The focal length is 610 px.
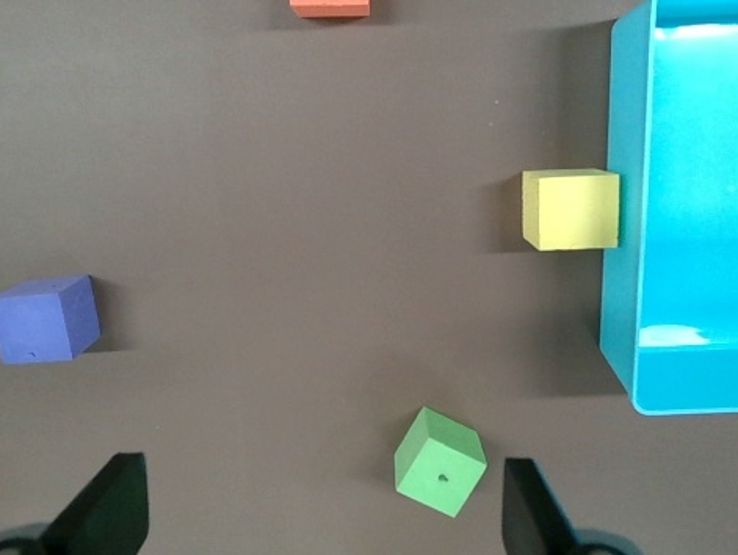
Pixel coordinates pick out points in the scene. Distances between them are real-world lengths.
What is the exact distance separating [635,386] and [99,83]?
51.5 cm

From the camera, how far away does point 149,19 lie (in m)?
0.505

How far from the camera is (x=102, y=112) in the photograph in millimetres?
525

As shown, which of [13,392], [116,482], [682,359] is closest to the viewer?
[116,482]

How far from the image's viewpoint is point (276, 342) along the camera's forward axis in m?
0.579

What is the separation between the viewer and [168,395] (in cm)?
59.6

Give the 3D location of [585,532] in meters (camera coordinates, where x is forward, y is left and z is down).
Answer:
(0.628, -0.221, 0.260)

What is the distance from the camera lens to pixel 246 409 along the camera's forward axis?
598 millimetres

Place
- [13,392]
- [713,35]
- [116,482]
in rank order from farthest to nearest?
[13,392]
[713,35]
[116,482]

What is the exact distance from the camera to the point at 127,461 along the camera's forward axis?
0.472ft

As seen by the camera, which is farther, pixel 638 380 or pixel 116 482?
pixel 638 380

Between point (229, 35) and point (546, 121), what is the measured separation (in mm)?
283

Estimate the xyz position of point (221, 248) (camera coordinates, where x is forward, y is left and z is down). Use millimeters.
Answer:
(556, 135, -27)

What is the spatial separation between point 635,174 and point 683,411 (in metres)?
0.188

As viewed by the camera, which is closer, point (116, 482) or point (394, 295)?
point (116, 482)

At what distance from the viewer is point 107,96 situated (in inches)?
20.55

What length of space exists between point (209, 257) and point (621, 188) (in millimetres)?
363

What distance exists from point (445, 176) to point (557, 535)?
444 millimetres

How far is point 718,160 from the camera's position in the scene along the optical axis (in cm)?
52.9

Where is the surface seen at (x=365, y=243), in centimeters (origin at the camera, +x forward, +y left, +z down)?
(55.4, 0.3, -3.1)

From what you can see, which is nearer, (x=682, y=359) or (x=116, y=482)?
(x=116, y=482)

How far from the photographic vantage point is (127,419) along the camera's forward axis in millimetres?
603

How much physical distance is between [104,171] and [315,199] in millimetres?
191
